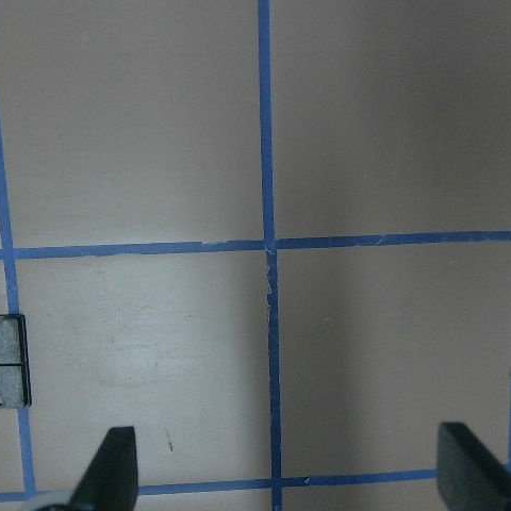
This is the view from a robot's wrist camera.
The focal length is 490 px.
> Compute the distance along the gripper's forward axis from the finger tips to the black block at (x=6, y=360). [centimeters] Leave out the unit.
28.7
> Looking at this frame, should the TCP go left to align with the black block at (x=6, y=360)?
Yes
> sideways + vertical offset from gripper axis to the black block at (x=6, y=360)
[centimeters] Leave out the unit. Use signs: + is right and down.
(-23.5, 7.1)
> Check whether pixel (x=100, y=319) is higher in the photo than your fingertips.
Yes
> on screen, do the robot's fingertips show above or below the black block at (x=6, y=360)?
Below
